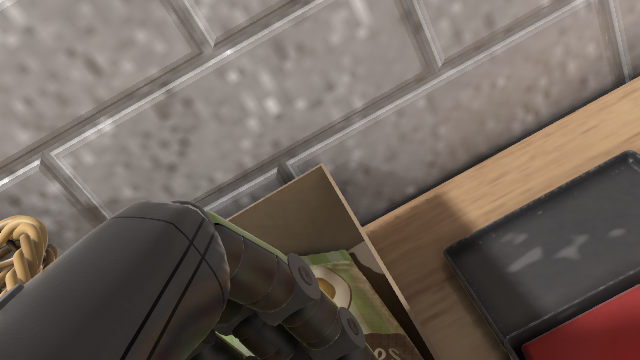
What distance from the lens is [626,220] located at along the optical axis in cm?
28.5

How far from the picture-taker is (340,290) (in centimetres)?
28.8

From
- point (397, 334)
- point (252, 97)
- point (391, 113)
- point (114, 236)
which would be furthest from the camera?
point (391, 113)

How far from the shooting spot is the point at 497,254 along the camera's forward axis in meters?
0.30

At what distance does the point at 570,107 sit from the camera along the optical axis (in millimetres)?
374

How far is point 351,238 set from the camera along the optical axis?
357 millimetres

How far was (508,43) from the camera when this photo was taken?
34.3 cm

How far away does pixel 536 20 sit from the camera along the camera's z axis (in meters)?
0.34

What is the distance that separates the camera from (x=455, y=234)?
0.33 meters

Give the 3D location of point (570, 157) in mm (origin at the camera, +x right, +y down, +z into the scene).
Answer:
(139, -13, 337)

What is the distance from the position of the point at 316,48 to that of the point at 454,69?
0.08 metres

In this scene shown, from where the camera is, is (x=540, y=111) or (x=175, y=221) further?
(x=540, y=111)

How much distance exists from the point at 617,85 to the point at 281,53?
0.21m

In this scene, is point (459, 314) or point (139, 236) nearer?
point (139, 236)

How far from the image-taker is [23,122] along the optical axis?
0.31 meters

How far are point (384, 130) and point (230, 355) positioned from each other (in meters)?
0.19

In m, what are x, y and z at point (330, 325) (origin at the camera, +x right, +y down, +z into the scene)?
(0.003, 0.043, 0.180)

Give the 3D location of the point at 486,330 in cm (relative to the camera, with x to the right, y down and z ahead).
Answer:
(7.6, 6.9, 27.8)

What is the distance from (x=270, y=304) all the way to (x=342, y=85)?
19.0 cm

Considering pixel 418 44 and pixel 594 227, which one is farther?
pixel 418 44

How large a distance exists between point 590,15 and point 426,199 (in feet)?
0.46

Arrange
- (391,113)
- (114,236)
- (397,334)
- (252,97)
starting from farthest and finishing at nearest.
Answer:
1. (391,113)
2. (252,97)
3. (397,334)
4. (114,236)

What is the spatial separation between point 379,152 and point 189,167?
111 mm
